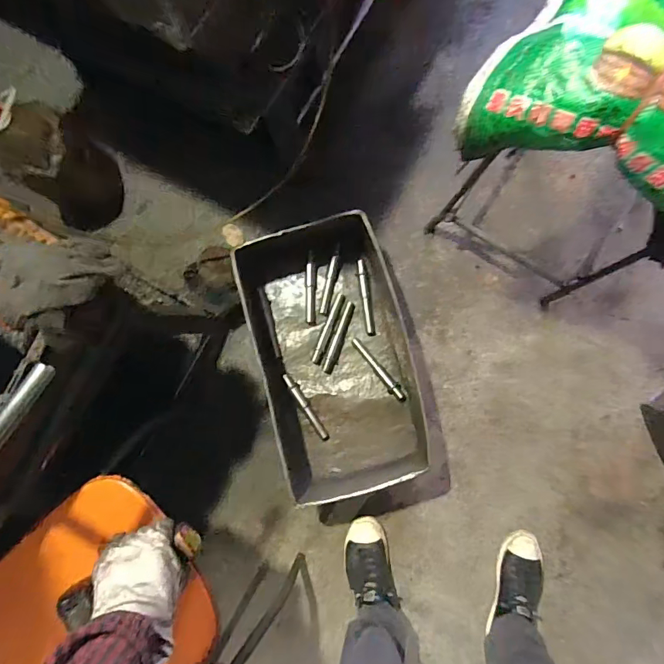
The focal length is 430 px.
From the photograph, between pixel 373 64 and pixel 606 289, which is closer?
pixel 606 289

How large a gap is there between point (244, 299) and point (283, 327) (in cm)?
21.2

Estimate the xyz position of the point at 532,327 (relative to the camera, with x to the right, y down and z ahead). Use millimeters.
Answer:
(505, -13, 1087)

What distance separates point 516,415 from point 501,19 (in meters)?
1.04

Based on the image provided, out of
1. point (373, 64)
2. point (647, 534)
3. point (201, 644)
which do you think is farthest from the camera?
point (373, 64)

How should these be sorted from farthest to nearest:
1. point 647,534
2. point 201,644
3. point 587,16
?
1. point 647,534
2. point 201,644
3. point 587,16

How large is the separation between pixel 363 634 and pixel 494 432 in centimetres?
55.1

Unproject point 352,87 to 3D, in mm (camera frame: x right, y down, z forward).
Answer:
(58, -683, 1206)

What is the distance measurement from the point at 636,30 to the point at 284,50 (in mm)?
530

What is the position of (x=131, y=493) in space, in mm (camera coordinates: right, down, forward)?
(-321, 258, 688)

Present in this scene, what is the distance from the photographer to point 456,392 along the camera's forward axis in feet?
3.61

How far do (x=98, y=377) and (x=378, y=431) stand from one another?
0.64m

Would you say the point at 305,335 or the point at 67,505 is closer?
the point at 67,505

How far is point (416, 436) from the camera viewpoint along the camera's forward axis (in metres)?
1.05

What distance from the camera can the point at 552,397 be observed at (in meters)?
1.08

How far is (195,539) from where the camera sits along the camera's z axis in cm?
65.3

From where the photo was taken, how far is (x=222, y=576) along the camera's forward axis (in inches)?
42.45

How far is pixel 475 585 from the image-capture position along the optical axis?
3.496 ft

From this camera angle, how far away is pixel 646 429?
3.570 feet

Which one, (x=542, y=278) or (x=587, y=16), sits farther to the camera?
(x=542, y=278)

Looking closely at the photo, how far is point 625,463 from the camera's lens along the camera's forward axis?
1.09m

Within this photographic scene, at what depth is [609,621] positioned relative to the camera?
3.445ft

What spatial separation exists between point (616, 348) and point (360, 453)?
697mm
